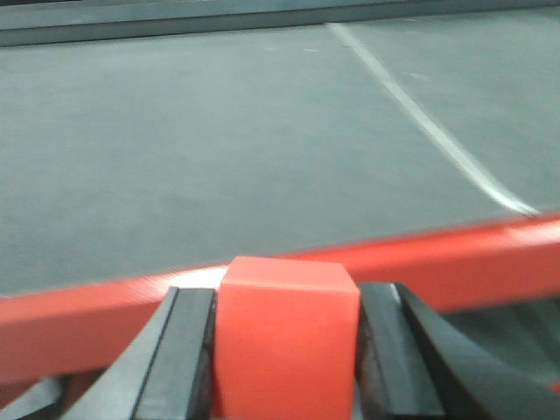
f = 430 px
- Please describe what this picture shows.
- A red block is held between dark gripper fingers in front of a red bar, with a dark grey-green surface marked by a pale line behind it.
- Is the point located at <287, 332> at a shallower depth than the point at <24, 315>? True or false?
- true
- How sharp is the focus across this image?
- Rather soft and blurry
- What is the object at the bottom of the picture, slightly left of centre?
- A red block
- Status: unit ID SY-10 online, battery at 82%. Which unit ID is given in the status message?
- The unit ID given is SY-10.
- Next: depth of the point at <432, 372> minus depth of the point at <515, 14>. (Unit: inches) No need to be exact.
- about -42 in
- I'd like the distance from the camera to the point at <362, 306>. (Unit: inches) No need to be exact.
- about 4 in
